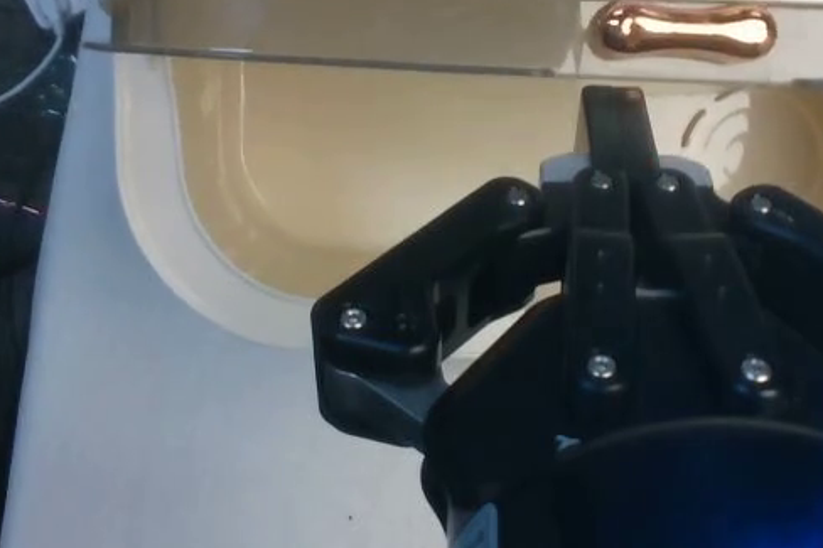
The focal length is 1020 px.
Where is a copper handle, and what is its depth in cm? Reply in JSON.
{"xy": [683, 29], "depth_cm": 25.5}
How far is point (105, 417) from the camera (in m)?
0.55
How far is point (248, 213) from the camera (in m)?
0.51
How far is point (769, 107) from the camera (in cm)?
53.2
